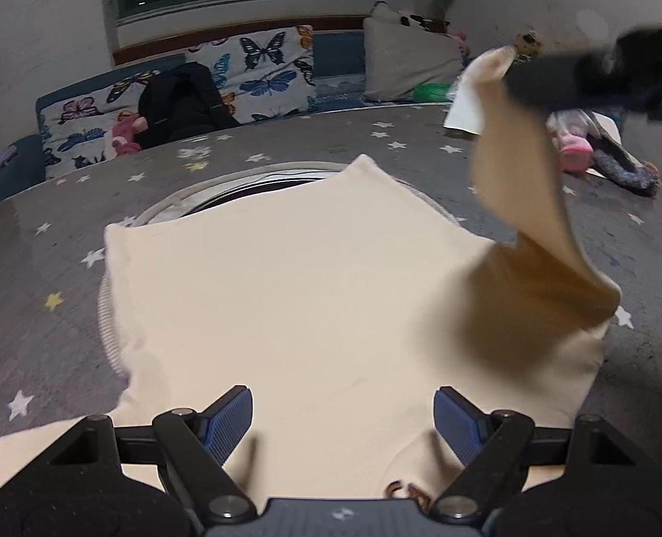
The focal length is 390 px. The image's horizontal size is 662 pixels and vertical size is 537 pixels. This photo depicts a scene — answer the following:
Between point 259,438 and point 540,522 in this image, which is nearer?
point 540,522

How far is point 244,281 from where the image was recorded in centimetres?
27.2

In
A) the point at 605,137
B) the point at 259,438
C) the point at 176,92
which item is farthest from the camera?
the point at 176,92

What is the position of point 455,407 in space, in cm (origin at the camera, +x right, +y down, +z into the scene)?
(4.1, 4.5, 11.8)

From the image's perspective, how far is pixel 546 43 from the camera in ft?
5.02

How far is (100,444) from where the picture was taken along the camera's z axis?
0.07 meters

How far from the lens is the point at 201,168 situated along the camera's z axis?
44.8 centimetres

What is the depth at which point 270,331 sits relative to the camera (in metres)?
0.23

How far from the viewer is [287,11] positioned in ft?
6.78

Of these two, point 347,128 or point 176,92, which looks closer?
point 347,128

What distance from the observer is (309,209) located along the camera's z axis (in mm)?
347

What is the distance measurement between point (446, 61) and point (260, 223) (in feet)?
6.42

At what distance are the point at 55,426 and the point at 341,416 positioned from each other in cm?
17.0

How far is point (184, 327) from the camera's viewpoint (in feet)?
0.78

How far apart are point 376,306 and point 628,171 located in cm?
43.4

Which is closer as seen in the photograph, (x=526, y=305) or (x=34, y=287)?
(x=526, y=305)

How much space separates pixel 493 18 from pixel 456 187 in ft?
6.97

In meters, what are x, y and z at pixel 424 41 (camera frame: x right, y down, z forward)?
(0.483, -1.226, 1.795)

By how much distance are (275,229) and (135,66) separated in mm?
1674

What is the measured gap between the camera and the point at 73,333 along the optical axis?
23.8 cm

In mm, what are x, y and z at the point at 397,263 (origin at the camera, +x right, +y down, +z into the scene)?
(49, -4, 284)

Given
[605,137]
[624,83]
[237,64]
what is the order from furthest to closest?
[237,64]
[605,137]
[624,83]

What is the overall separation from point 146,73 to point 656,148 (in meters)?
2.24
